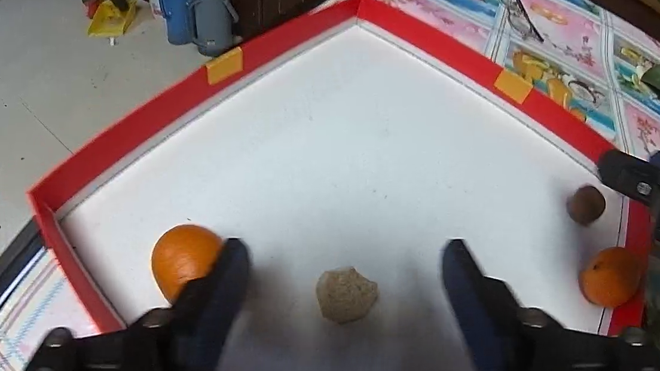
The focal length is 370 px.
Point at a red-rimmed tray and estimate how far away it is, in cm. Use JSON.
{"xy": [290, 31], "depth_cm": 21.9}
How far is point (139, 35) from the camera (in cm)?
147.3
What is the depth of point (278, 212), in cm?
16.1
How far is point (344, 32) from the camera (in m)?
0.265
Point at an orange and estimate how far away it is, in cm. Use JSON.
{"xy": [186, 261], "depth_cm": 11.6}
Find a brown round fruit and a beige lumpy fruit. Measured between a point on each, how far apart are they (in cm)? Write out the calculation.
Brown round fruit: at (586, 205), depth ~ 17.1 cm
Beige lumpy fruit: at (347, 294), depth ~ 12.8 cm
Offset across the image ~ 13.5 cm
Depth offset = 17.1 - 12.8 = 4.3 cm
Distance = sqrt(offset across the image**2 + depth offset**2) = sqrt(13.5**2 + 4.3**2) = 14.2 cm
